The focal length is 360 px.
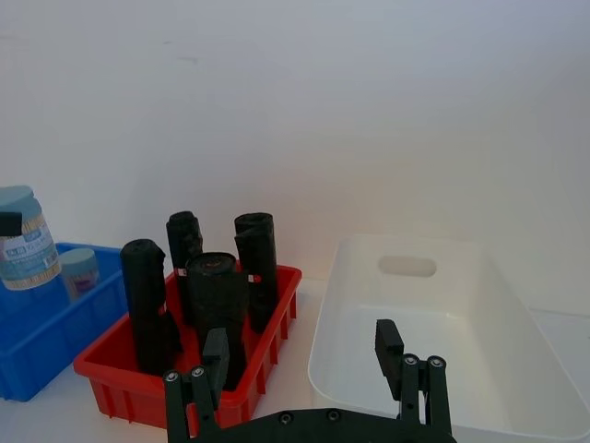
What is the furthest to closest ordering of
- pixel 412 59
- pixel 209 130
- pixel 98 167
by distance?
pixel 98 167, pixel 209 130, pixel 412 59

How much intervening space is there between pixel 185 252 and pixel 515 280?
0.47 m

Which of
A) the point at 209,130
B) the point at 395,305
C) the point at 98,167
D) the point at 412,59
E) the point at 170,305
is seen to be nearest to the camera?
the point at 412,59

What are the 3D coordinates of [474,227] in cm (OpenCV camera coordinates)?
(25.9, 0.8, 51.8)

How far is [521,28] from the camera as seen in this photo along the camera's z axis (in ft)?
1.37

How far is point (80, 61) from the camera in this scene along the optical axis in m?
0.59

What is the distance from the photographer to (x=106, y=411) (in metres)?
0.37

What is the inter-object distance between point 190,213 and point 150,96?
247 mm

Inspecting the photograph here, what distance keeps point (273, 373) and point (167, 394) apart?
31.9cm

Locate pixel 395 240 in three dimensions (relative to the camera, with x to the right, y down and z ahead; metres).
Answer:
(0.141, 0.026, 0.504)

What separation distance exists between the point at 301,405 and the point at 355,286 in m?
0.19

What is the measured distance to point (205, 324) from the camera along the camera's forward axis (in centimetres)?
34.2

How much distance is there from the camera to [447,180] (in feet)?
1.65

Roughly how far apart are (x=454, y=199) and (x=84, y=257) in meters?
0.54

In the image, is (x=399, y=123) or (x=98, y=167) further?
(x=98, y=167)

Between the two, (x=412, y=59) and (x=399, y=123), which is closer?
(x=412, y=59)

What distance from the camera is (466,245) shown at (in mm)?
479

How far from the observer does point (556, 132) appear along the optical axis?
1.460 feet

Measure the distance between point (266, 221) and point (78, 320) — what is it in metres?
0.26

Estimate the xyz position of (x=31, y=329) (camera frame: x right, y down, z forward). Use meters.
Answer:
(-0.365, 0.150, 0.501)

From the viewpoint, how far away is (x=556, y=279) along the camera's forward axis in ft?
1.68

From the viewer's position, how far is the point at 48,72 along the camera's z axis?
2.023ft

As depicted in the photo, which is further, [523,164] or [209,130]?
[209,130]
